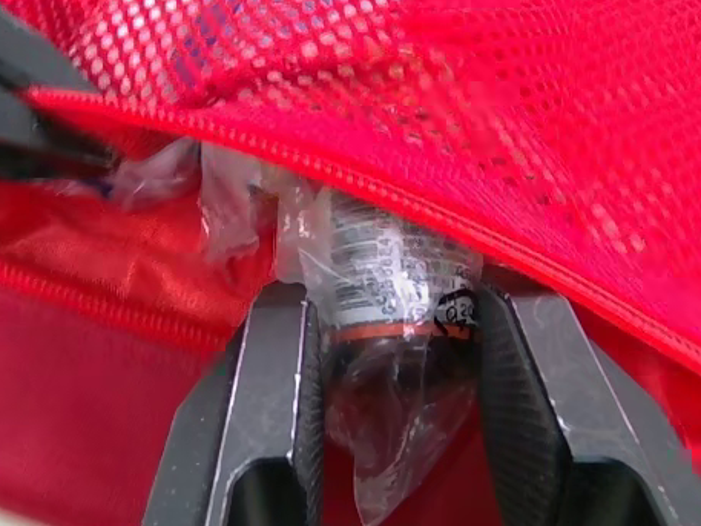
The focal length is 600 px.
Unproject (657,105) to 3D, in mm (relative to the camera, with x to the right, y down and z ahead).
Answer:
(65, -33, 126)

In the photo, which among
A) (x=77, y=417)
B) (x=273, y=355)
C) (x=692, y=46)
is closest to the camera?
(x=273, y=355)

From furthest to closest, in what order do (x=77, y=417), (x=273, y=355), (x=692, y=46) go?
(x=692, y=46) → (x=77, y=417) → (x=273, y=355)

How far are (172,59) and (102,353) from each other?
0.181 ft

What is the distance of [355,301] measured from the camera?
0.273 feet

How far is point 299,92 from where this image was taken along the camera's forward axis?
104 mm

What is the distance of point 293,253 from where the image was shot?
0.089m

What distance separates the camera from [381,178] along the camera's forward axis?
0.274ft

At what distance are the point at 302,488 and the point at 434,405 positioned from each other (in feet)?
0.102

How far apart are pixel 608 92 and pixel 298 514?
0.345 feet

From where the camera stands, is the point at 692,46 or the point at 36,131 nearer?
the point at 36,131

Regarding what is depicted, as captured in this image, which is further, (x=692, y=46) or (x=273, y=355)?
(x=692, y=46)

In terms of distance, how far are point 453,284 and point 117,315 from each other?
0.195 feet

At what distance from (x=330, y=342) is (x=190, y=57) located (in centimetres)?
6.1

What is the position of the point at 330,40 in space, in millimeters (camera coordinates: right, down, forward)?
(-4, -40, 106)

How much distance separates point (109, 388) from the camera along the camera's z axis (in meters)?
0.099

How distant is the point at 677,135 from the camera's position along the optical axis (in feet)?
0.402

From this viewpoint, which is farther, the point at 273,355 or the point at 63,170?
the point at 63,170

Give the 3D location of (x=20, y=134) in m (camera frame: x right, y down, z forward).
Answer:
(-0.050, -0.020, 0.088)

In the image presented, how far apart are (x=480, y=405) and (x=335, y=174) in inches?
1.59

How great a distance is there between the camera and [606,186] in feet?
0.365

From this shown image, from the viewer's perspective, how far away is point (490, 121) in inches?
4.23

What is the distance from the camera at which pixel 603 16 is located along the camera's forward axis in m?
0.134
